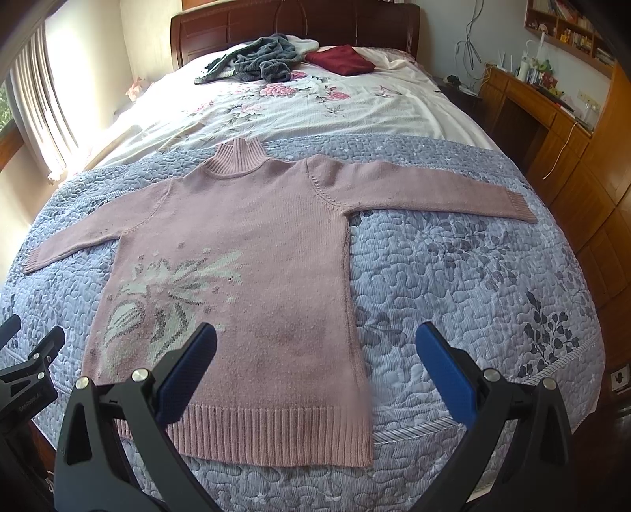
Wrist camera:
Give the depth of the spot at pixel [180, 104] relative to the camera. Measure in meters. around 0.784 m
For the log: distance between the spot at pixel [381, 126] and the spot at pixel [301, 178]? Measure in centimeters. around 34.1 cm
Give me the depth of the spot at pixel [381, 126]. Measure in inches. around 24.1 in
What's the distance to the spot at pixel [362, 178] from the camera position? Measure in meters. around 0.463 m
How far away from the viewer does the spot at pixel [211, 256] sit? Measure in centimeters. around 37.2 cm
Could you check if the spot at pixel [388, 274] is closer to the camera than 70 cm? yep
